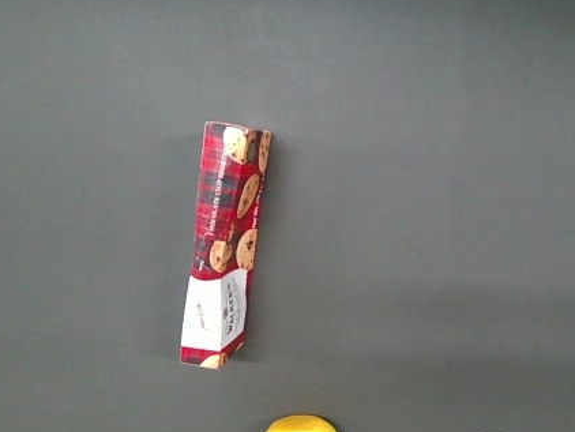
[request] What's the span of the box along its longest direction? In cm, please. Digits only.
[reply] 22.4
